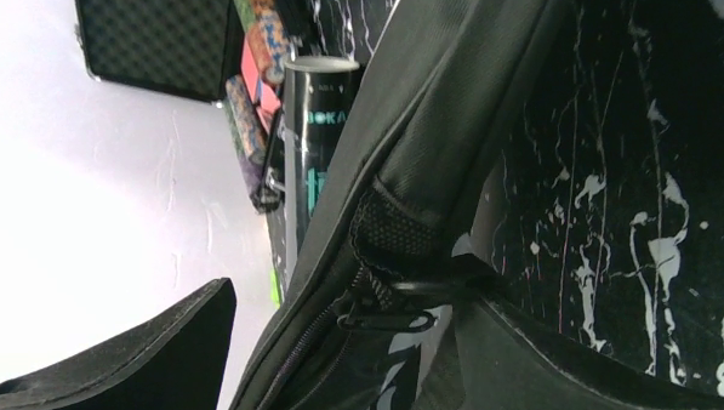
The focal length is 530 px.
nearer item, the point at x=296, y=21 vs the point at x=697, y=68 ... the point at x=697, y=68
the point at x=63, y=283 to the point at x=13, y=256 dist ... 8cm
the point at x=181, y=308 camera range ... 12cm
the point at x=63, y=283 behind the point at x=683, y=187 (depth) ... 54cm
sensor-to-point at x=685, y=204 distance ... 22cm
camera range to the point at x=13, y=256 ... 74cm
direct distance the point at x=181, y=308–the point at x=697, y=68 ... 21cm
